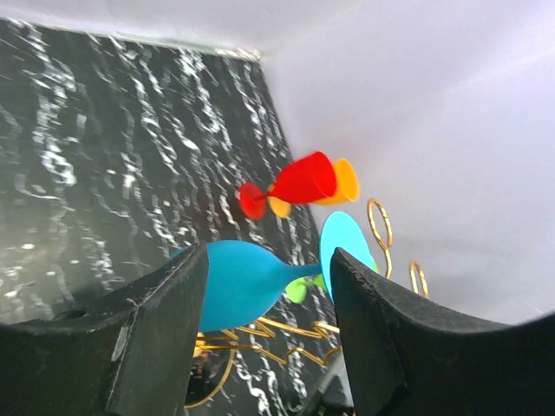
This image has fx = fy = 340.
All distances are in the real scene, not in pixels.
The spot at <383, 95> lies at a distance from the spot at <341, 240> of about sixty centimetres.
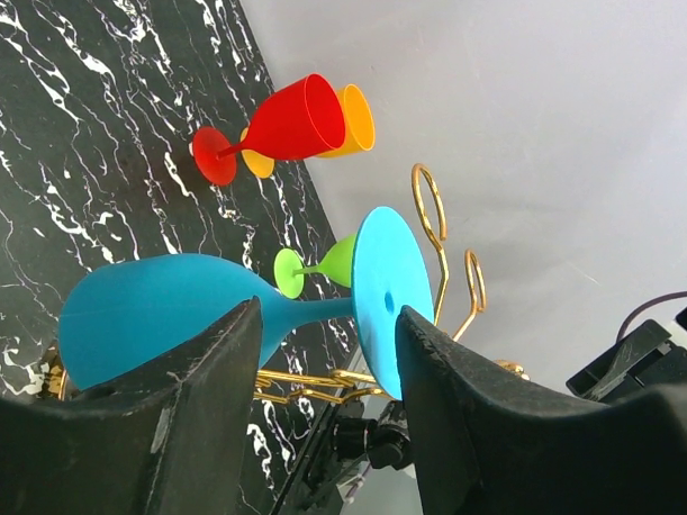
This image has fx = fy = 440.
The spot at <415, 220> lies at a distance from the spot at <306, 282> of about twenty-two centimetres.
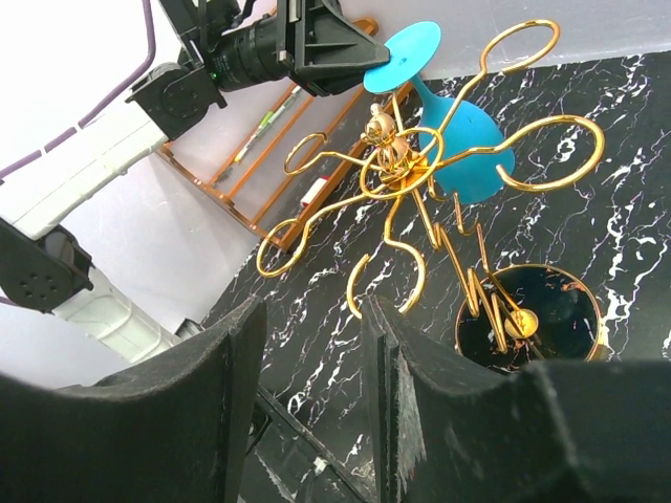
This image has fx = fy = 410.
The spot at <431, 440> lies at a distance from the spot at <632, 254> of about forty-nine centimetres.
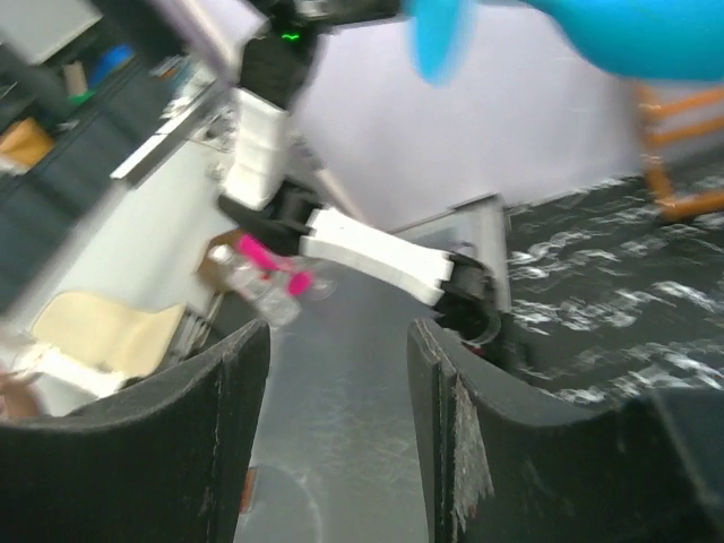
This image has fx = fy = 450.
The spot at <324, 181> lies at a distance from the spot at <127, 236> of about one hundred eighty-eight centimetres.
